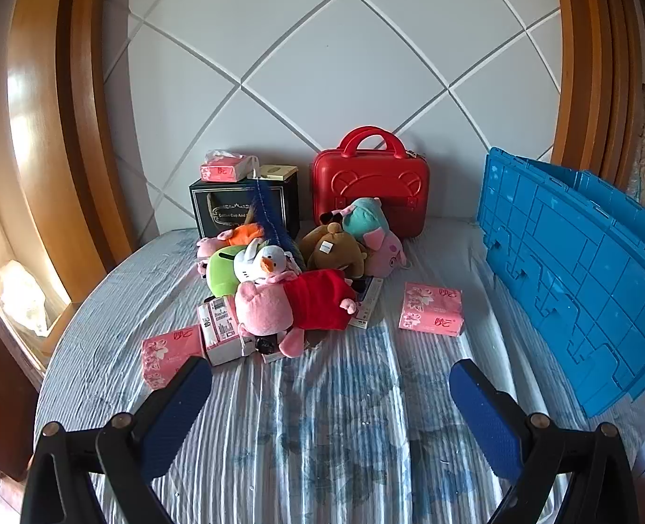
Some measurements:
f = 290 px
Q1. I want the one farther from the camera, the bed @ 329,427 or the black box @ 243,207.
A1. The black box

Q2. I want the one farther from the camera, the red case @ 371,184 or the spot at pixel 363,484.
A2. The red case @ 371,184

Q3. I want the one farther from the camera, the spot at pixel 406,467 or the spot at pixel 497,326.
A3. The spot at pixel 497,326

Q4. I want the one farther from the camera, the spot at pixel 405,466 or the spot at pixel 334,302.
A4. The spot at pixel 334,302

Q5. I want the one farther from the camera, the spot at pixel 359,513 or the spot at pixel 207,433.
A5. The spot at pixel 207,433

